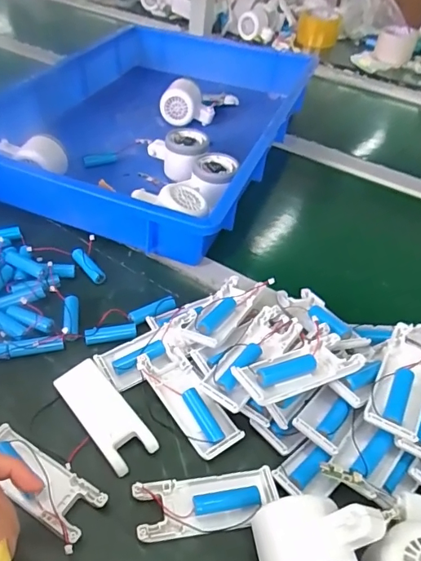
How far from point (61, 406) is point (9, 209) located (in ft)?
0.94

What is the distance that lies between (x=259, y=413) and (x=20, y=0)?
149.7 cm

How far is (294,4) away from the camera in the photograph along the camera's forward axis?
3.984ft

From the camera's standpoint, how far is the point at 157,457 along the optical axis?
35.9 centimetres

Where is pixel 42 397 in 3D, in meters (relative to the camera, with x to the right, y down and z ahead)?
(-0.148, 0.104, 0.382)

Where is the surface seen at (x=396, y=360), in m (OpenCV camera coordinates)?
(0.154, 0.072, 0.409)

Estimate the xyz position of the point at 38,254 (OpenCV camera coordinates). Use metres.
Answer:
(-0.192, -0.025, 0.496)

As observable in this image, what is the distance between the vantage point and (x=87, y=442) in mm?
360

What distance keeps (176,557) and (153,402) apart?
12.8 cm

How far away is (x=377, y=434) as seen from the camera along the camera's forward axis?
14.57 inches

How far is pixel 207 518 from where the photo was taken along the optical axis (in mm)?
329

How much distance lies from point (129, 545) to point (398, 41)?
1131mm

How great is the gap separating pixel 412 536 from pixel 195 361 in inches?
8.12

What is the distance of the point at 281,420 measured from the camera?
371mm

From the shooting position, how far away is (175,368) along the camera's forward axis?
1.335ft

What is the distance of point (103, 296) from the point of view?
19.62 inches

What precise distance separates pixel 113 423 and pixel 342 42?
1128 mm

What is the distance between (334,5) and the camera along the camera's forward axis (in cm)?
120.9
